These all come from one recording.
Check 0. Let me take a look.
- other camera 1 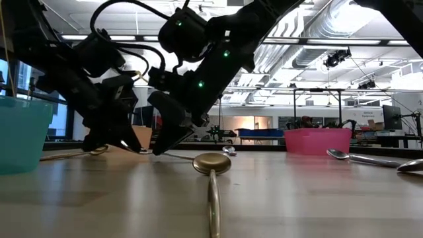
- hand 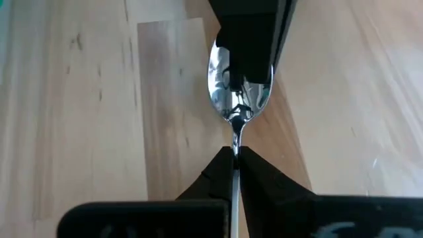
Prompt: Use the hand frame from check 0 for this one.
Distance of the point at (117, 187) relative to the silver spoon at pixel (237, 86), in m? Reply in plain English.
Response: It's about 0.083 meters.

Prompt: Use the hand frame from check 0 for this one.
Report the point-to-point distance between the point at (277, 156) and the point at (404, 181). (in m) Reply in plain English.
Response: Looks like 0.074 meters.

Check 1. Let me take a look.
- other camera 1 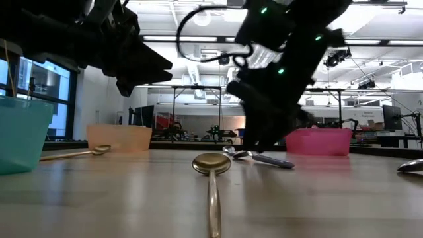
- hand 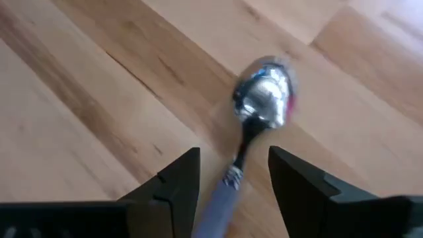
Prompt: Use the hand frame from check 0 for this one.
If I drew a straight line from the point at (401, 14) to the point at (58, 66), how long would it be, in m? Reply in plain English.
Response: They're about 0.241 meters apart.

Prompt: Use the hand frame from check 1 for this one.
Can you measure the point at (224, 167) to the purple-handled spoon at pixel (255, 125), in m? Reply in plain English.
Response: ~0.030 meters

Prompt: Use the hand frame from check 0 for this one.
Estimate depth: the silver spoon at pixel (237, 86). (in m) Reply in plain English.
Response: The silver spoon at pixel (237, 86) sits about 0.114 meters away.

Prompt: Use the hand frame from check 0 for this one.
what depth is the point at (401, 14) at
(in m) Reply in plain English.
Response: Approximately 0.158 meters.

